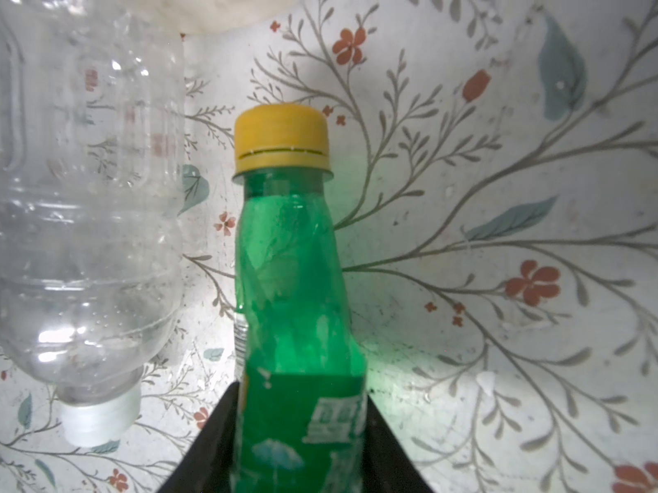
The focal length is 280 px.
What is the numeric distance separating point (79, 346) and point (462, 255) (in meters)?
0.138

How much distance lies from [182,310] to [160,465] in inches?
3.75

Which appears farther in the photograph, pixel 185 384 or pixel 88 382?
pixel 185 384

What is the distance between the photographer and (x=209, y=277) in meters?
0.133

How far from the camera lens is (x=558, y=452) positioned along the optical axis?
11.4cm

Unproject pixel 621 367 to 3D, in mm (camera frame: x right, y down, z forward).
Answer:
(98, 38, 107)

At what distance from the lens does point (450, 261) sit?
0.112m

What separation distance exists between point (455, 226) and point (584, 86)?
5.4 cm

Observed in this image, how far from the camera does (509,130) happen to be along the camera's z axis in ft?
0.335

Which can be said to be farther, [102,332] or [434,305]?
[434,305]

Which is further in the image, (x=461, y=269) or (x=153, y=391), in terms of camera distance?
(x=153, y=391)

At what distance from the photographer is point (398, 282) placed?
0.381 ft

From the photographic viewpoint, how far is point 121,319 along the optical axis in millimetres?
92

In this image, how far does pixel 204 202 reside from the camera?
12.8cm

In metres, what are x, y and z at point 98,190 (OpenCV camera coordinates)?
(-0.074, -0.017, 0.080)

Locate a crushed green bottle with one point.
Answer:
(288, 277)

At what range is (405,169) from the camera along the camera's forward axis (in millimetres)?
110

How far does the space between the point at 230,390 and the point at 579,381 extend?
4.78 inches
